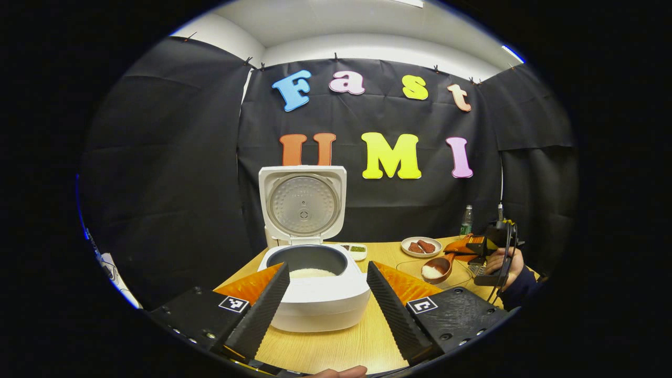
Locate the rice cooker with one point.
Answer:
[314, 286]

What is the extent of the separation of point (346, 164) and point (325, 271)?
64.9cm

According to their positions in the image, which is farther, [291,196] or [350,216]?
[350,216]

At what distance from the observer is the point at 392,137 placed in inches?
35.01

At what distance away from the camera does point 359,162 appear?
0.907 m

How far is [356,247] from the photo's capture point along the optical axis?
2.339 ft

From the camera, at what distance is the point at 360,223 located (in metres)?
0.913

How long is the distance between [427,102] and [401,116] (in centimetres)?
26.4

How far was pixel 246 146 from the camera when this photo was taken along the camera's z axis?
87.1cm

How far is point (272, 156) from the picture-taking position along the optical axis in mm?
894

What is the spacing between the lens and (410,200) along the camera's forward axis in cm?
88.9

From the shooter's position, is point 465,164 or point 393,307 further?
point 465,164

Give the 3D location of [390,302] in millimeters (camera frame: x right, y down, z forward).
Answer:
(34, 79, 79)

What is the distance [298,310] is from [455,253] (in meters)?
0.346

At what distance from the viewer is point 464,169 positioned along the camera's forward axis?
2.676ft

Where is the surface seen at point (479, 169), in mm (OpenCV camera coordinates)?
(966, -165, 819)

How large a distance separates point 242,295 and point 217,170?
88.2 centimetres

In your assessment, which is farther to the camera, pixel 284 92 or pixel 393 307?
pixel 284 92
